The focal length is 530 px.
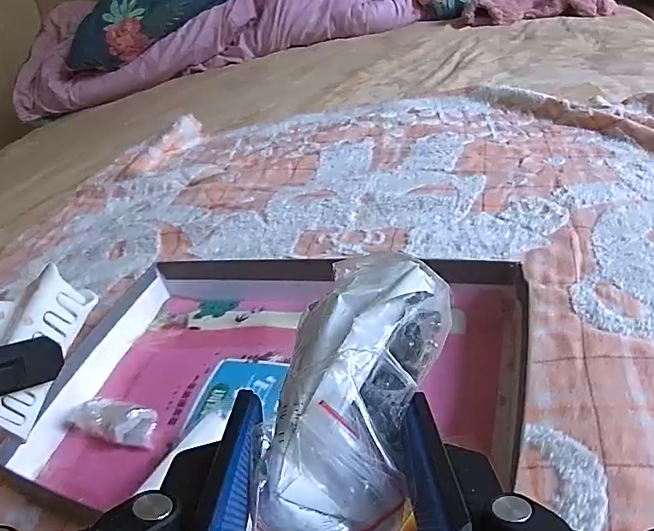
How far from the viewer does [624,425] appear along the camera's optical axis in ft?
0.799

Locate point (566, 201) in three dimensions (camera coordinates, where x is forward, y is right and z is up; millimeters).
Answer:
(452, 223, 61)

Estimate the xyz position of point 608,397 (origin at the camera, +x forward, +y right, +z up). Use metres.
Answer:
(0.264, 0.161, -0.075)

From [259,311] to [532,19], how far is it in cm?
121.4

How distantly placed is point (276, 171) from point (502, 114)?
1.036 ft

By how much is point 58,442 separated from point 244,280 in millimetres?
194

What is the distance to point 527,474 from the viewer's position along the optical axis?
0.243 meters

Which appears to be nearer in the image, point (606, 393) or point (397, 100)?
point (606, 393)

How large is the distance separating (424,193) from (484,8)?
0.955 metres

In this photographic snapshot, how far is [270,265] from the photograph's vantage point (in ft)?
1.336

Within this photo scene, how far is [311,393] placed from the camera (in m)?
0.108

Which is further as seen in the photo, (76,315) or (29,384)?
(76,315)

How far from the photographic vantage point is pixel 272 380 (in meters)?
0.337

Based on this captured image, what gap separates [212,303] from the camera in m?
0.436

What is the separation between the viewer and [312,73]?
110.5 cm

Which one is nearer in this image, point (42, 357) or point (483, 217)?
point (42, 357)

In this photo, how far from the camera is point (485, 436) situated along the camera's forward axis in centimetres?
26.9

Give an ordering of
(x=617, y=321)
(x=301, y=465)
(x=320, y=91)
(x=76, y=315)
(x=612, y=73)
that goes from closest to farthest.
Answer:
1. (x=301, y=465)
2. (x=76, y=315)
3. (x=617, y=321)
4. (x=612, y=73)
5. (x=320, y=91)

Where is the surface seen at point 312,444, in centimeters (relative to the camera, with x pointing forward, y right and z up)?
(10.4, -0.3, -3.7)

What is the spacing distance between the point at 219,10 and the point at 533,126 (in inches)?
44.77

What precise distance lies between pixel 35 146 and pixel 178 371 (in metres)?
1.225

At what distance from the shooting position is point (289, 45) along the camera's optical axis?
4.677 ft

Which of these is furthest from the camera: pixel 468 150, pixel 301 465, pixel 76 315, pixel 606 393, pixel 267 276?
pixel 468 150
